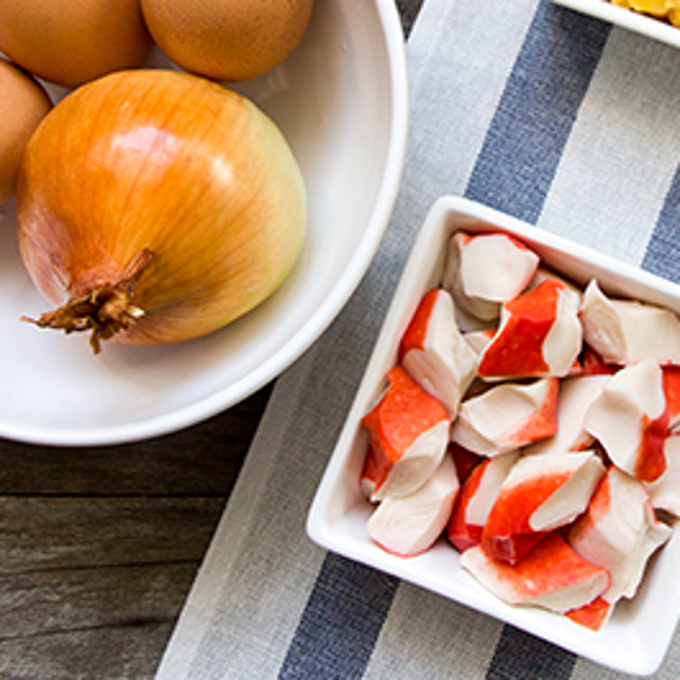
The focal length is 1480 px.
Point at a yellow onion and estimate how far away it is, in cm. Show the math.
Location: (157, 209)
Edge pixels: (21, 245), (298, 170)
Size in the image = sqrt((298 - 21)^2 + (245 - 170)^2) = 287 px
Actual size ≈ 8.1 cm
Distance from the camera = focal length * actual size / size in the image = 1480 * 8.1 / 287 = 41.8 cm
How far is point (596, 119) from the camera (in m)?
0.529
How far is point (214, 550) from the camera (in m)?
0.526
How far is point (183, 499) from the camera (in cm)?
53.5
